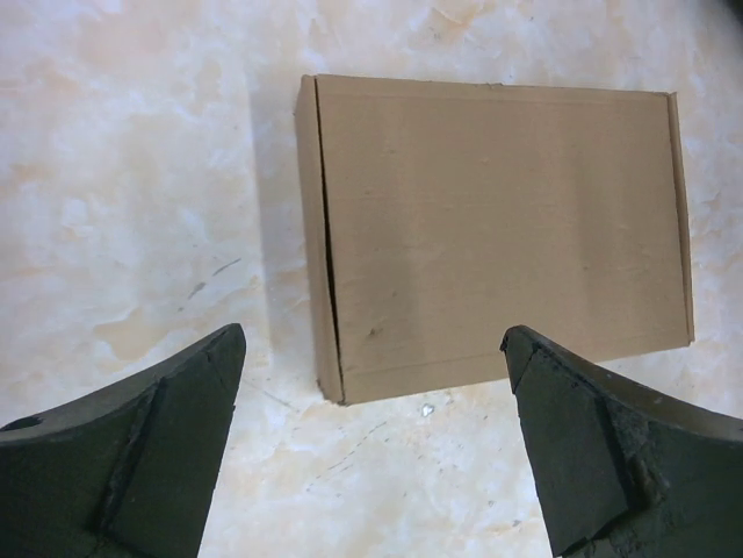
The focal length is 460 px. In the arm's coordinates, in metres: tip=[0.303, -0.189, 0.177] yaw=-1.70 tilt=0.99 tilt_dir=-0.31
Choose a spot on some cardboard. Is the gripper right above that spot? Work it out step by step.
Cardboard: pixel (473, 212)
Spot straight below the gripper: (333, 332)
Error right in the picture ≈ 0.083 m
Error up in the picture ≈ 0.070 m
Picture right, in the arm's axes = (cos(yaw), sin(yaw)) = (cos(-1.70), sin(-1.70)) = (-0.129, -0.992)
Picture up, in the arm's axes = (-sin(yaw), cos(yaw)) = (0.992, -0.129)
Move = error right · picture right + error up · picture up = 0.083 · (-0.129, -0.992) + 0.070 · (0.992, -0.129) = (0.059, -0.091) m
Goal = tip + move = (0.303, -0.189) + (0.059, -0.091) = (0.362, -0.280) m
Distance to move = √(0.059² + (-0.091)²) = 0.108 m
Lined up (within 0.02 m)? 0.108 ≥ 0.02, so no
